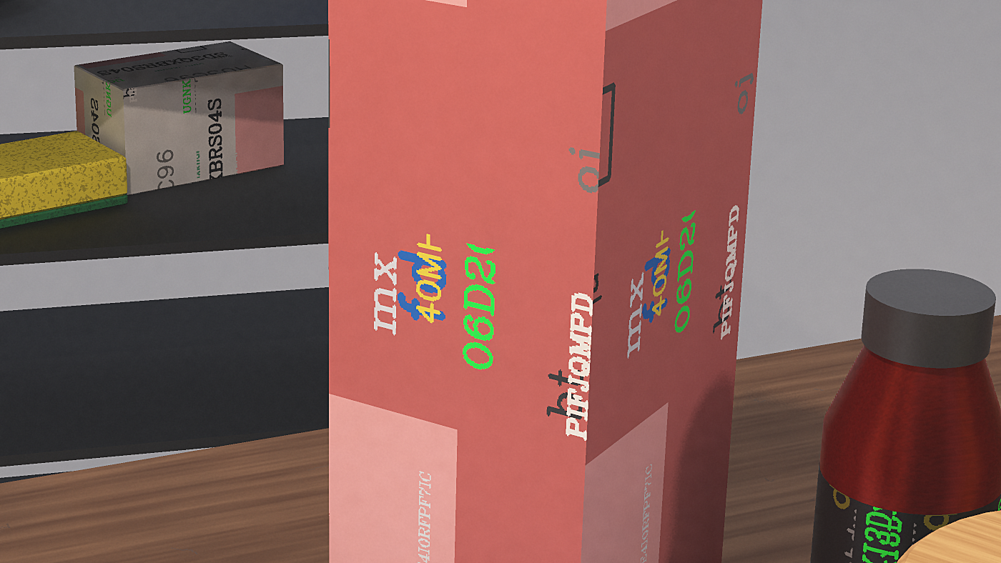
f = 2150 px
Operator: Say how much deeper the spot at (752,262) sits than the spot at (613,527). Answer in a sentence.
Robot: The depth of the spot at (752,262) exceeds that of the spot at (613,527) by 2.443 m.
Operator: How far does the bottle at pixel (910,421) lie from the point of view of this shot? Answer in a sentence.
Robot: The camera is separated from the bottle at pixel (910,421) by 0.497 m.
Operator: Between the bottle at pixel (910,421) and the spot at (752,262), what's the distance? Reply in plain English.
Robot: Straight-line distance, the bottle at pixel (910,421) to the spot at (752,262): 2.456 m.
Operator: What is the depth value of the spot at (433,549)? Answer in a sentence.
Robot: Relative to the camera, the spot at (433,549) sits at a depth of 0.506 m.
Operator: How far does the camera sit from the spot at (93,18)? Answer in a sentence.
Robot: By my estimate, the spot at (93,18) is 1.328 m from the camera.
Operator: If I'm looking through this camera, how far away is the spot at (419,310)? Answer in a sentence.
Robot: The spot at (419,310) appears at a camera distance of 0.487 m.
Operator: Roughly how far is the spot at (613,527) from the spot at (93,18) in the actual scene? Answer in a sentence.
Robot: A straight line from the spot at (613,527) to the spot at (93,18) would be 0.903 m long.
